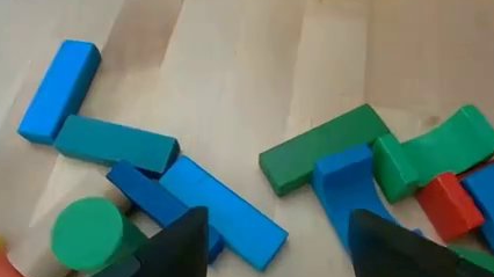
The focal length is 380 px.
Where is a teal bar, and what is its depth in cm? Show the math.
Location: (115, 141)
Edge pixels: (59, 132), (174, 160)
Apparent size = √((174 − 59)² + (160 − 132)²) = 118 px
Physical size ≈ 7.5 cm
Distance = focal length × physical size ÷ apparent size = 380 × 7.5 ÷ 118 = 24.2 cm
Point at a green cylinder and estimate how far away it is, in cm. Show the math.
Location: (88, 233)
Edge pixels: (61, 265), (119, 211)
Apparent size = √((119 − 61)² + (265 − 211)²) = 79 px
Physical size ≈ 3.1 cm
Distance = focal length × physical size ÷ apparent size = 380 × 3.1 ÷ 79 = 14.9 cm
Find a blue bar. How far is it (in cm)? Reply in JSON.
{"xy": [227, 213], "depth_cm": 20.2}
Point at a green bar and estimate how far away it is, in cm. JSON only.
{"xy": [324, 148], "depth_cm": 21.5}
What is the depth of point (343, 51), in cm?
26.5
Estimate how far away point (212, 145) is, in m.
0.238
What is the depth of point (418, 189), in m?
0.209
